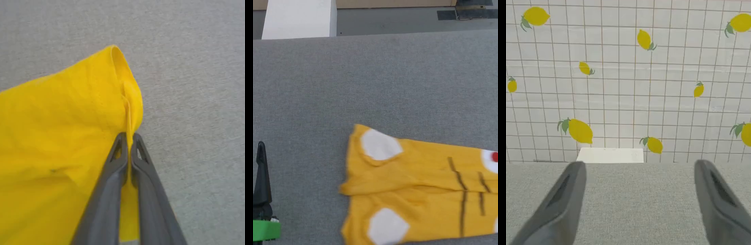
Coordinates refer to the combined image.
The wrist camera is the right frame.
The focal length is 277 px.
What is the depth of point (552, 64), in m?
0.843
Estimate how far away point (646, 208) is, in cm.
33.4
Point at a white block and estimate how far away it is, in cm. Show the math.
Position in the image: (610, 155)
Opposite edges: (577, 155), (643, 155)
Apparent size = 643 - 577 = 66 px
Physical size ≈ 21.8 cm
Distance = focal length × physical size / apparent size = 277 × 21.8 / 66 = 91.5 cm
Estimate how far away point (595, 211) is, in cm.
32.9
